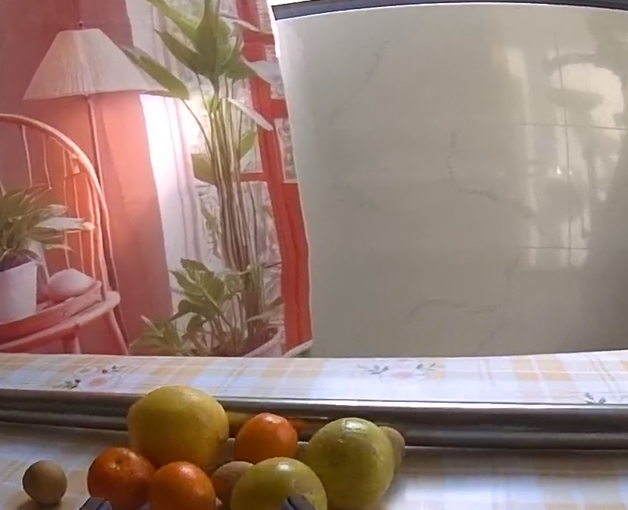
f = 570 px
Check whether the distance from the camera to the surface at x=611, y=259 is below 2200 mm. Yes
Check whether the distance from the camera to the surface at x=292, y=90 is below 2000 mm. Yes
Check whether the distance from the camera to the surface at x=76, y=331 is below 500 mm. No
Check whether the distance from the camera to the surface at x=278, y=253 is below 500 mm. No
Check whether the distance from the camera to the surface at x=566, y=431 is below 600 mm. Yes
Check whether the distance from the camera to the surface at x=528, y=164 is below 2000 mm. Yes
